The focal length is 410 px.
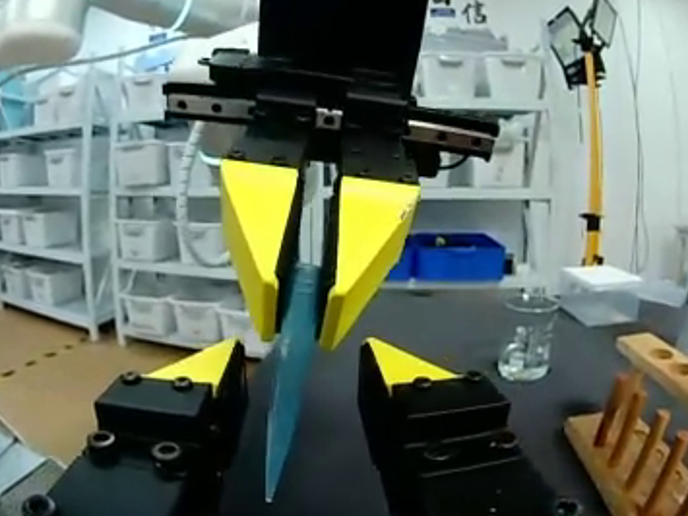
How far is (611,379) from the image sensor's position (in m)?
0.36

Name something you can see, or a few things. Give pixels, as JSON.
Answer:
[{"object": "glass beaker", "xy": [526, 334]}, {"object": "test tube", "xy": [283, 412]}]

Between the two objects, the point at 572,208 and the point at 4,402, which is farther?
the point at 572,208

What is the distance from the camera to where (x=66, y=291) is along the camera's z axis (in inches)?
95.61

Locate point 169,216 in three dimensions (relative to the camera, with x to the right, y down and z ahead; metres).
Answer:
(-1.148, -0.255, 2.521)

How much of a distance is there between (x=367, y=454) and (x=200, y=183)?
1951mm

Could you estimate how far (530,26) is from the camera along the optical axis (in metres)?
2.07

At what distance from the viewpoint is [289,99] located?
0.437 ft

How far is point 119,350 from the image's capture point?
2.11 meters

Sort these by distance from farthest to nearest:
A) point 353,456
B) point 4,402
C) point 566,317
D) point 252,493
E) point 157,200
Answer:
1. point 157,200
2. point 4,402
3. point 566,317
4. point 353,456
5. point 252,493

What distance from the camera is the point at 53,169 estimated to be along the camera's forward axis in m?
2.08

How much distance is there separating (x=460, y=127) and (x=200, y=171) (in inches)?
80.48

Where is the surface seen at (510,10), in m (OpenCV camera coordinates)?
(1.096, -1.488, 2.072)

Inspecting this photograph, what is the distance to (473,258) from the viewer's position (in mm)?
1781

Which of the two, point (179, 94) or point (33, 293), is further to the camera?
point (33, 293)

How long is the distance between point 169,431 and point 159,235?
7.278 ft

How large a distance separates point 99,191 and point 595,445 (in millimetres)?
2649

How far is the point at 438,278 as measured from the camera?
182.5 centimetres
